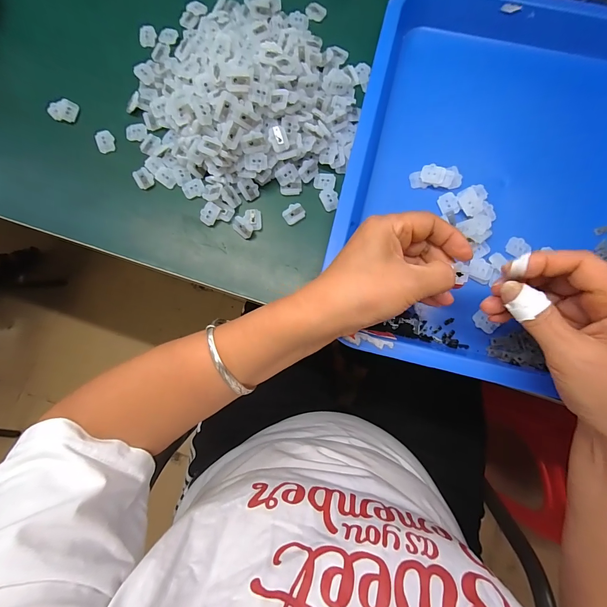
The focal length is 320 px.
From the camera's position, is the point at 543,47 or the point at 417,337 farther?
the point at 543,47

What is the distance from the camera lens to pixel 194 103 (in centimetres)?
28.6

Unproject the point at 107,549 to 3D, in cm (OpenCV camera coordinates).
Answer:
(-11.9, 14.9, 19.5)

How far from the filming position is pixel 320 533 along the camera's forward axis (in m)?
0.233

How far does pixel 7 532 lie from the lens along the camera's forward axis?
16.6 centimetres

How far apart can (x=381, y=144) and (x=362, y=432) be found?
1.199 feet

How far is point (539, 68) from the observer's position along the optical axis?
346 millimetres

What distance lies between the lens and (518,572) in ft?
1.411

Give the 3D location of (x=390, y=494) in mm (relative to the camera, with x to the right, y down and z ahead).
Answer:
(88, 192, 322)

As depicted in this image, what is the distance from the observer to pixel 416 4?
32.7cm

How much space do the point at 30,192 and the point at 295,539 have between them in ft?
1.380

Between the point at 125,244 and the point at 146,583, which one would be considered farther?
the point at 125,244

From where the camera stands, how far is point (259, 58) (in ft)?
0.992

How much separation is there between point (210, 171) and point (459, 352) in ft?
0.957

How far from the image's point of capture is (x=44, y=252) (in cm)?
106.6

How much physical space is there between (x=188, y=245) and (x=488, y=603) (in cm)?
36.9

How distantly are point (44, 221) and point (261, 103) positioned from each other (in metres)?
0.254

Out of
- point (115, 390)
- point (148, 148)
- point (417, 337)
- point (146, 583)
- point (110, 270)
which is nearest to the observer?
point (146, 583)

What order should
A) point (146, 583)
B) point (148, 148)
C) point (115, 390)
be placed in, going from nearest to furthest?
point (146, 583) < point (115, 390) < point (148, 148)

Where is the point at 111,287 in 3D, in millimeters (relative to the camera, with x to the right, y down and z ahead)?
(-716, -60, 1199)

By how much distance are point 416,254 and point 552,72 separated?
0.945ft

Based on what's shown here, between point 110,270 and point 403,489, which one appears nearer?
point 403,489

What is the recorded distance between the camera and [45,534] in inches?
6.81
